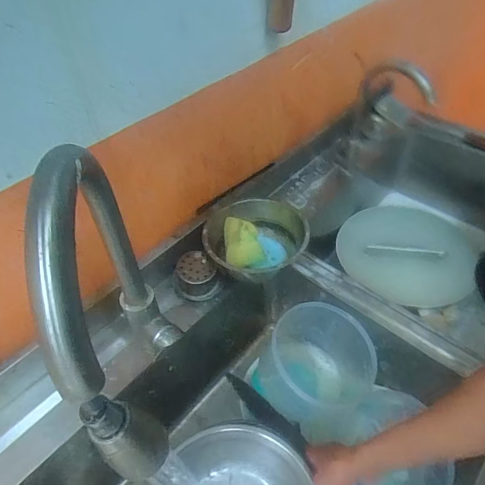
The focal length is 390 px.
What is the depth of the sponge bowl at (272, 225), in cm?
67.3
